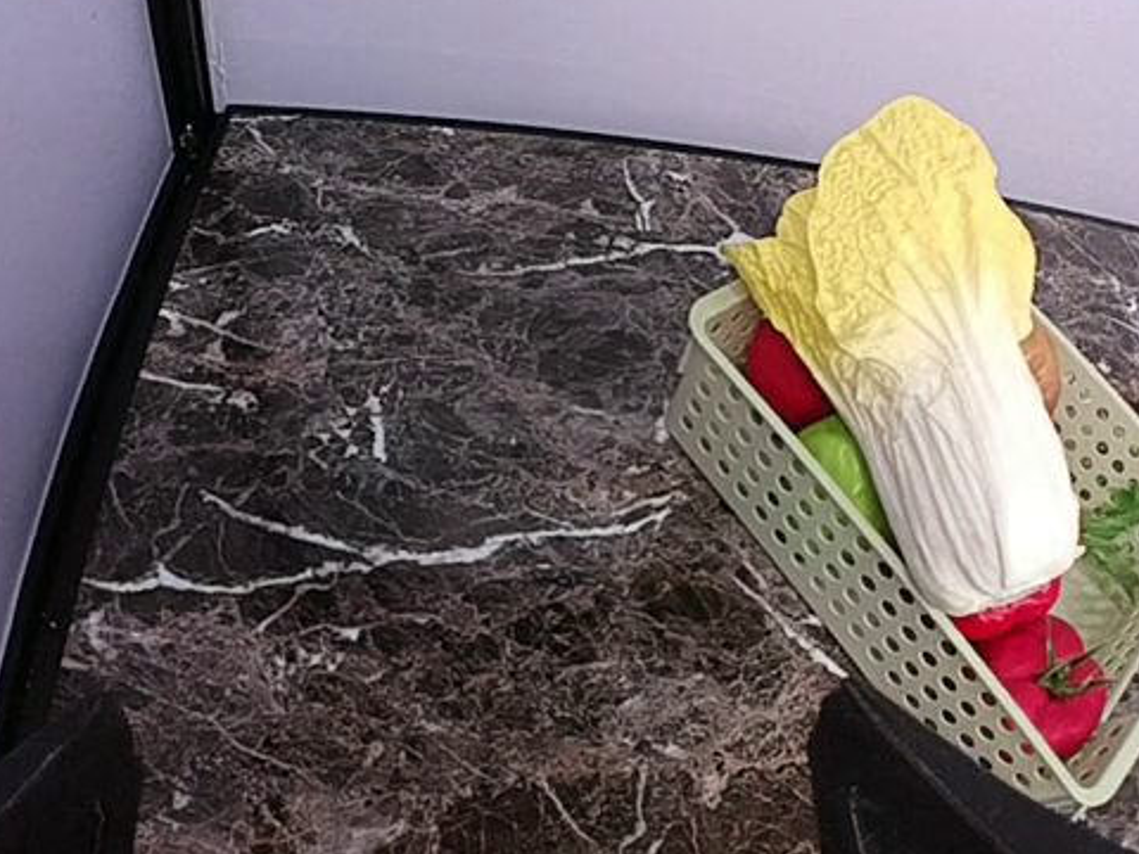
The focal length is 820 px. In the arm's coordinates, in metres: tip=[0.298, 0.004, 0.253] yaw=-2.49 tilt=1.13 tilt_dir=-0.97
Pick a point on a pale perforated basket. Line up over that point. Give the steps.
Pale perforated basket: pixel (902, 646)
Spot straight below the gripper: (412, 848)
Error right in the picture ≈ 0.208 m
Error up in the picture ≈ 0.064 m
Picture right, in the arm's axes = (cos(yaw), sin(yaw)) = (cos(-2.49), sin(-2.49)) = (-0.795, -0.606)
Picture up, in the arm's axes = (-sin(yaw), cos(yaw)) = (0.606, -0.795)
Move = error right × picture right + error up × picture up = 0.208 × (-0.795, -0.606) + 0.064 × (0.606, -0.795) = (-0.127, -0.177) m
New position = tip + move = (0.298, 0.004) + (-0.127, -0.177) = (0.171, -0.173) m
Length of the move = √((-0.127)² + (-0.177)²) = 0.218 m
Lined up to begin with (within 0.02 m)? 0.218 ≥ 0.02, so no
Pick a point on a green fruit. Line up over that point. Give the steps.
Green fruit: pixel (829, 440)
Spot straight below the gripper: (412, 848)
Error right in the picture ≈ 0.177 m
Error up in the picture ≈ 0.154 m
Picture right, in the arm's axes = (cos(yaw), sin(yaw)) = (cos(-2.49), sin(-2.49)) = (-0.795, -0.606)
Picture up, in the arm's axes = (-sin(yaw), cos(yaw)) = (0.606, -0.795)
Move = error right × picture right + error up × picture up = 0.177 × (-0.795, -0.606) + 0.154 × (0.606, -0.795) = (-0.047, -0.230) m
New position = tip + move = (0.298, 0.004) + (-0.047, -0.230) = (0.251, -0.226) m
Length of the move = √((-0.047)² + (-0.230)²) = 0.235 m
Lined up to begin with (within 0.02 m)? 0.235 ≥ 0.02, so no
